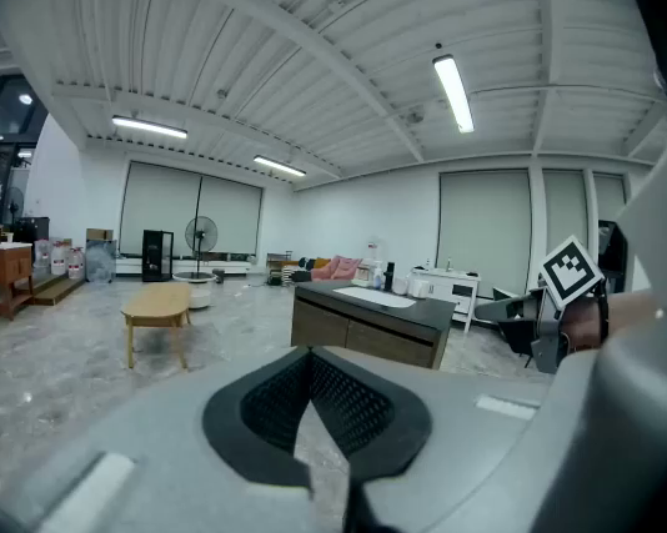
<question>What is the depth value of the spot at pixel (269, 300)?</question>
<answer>About 313.2 centimetres</answer>
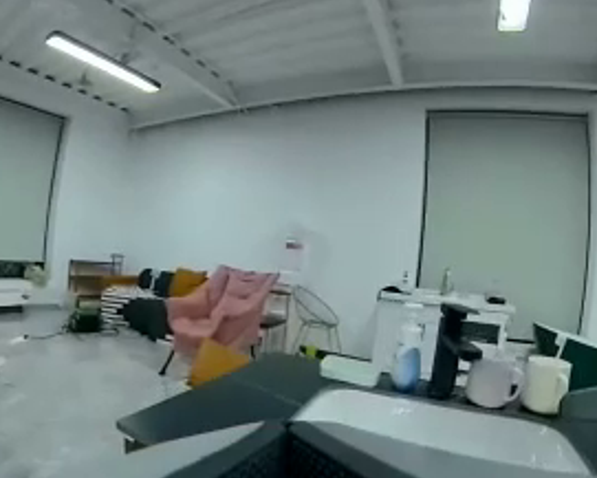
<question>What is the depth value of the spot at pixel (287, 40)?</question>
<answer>About 283.1 centimetres</answer>
